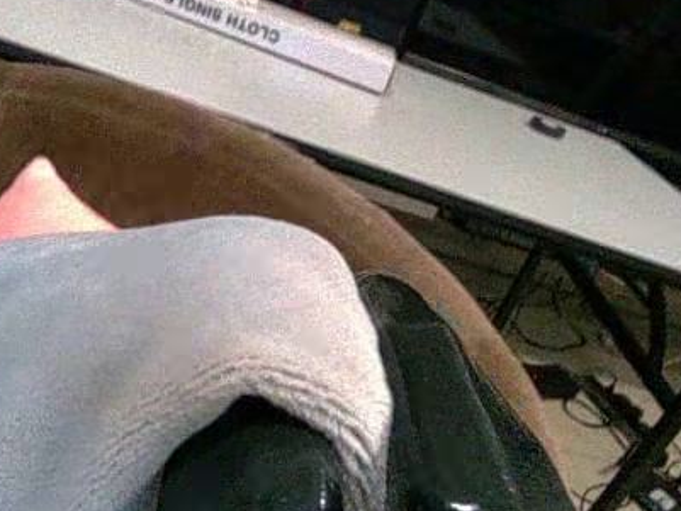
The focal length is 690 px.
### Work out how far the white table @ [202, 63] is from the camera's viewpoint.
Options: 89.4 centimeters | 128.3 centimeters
89.4 centimeters

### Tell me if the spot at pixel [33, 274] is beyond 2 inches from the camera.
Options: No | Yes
Yes

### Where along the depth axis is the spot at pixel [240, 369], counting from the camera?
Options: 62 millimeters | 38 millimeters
62 millimeters

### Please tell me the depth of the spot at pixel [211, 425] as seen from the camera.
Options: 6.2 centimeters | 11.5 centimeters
6.2 centimeters

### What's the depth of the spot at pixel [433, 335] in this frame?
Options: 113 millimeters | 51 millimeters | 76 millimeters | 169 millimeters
76 millimeters

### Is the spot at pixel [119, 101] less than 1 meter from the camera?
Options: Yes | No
Yes

